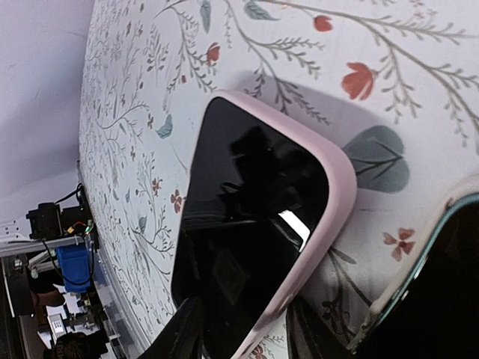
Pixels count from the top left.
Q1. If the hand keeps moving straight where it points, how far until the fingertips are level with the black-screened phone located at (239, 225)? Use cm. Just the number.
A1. 1.4

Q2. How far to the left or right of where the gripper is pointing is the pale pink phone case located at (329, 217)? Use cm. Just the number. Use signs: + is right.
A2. 2.1

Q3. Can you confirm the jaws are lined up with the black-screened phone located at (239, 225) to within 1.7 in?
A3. yes

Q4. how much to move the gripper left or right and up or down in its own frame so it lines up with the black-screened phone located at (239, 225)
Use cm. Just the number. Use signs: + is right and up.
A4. -0.2, 3.2

